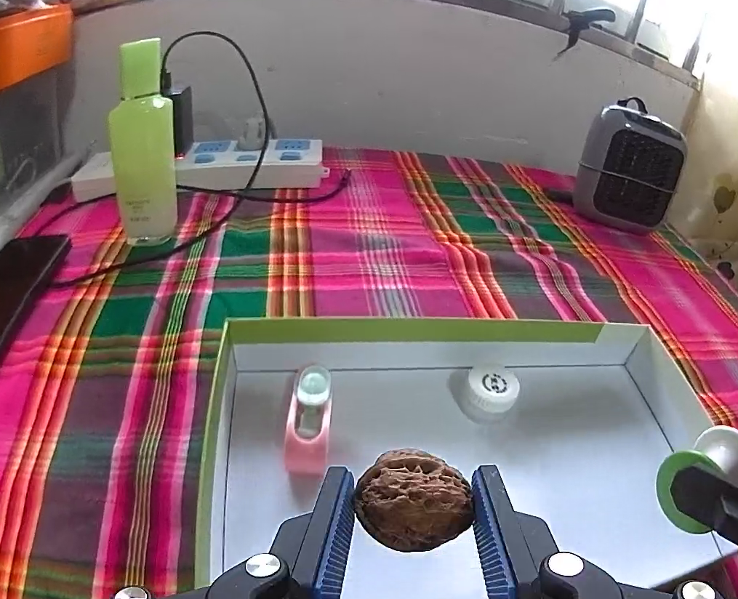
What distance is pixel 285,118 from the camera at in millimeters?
552 millimeters

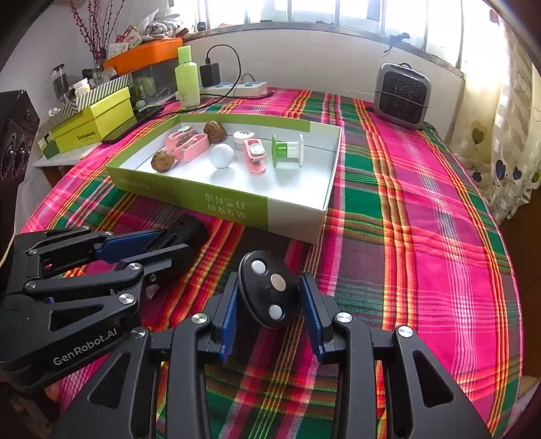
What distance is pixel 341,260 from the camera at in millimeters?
143 millimeters

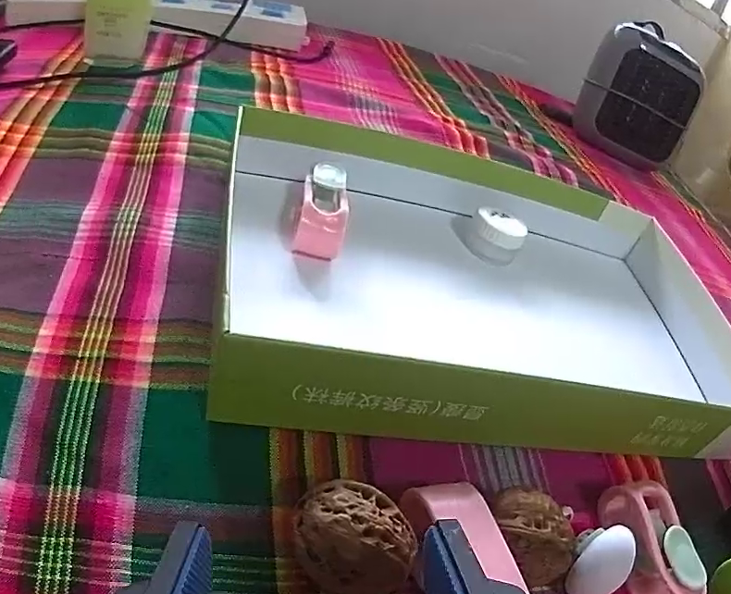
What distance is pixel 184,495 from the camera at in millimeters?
138 millimeters

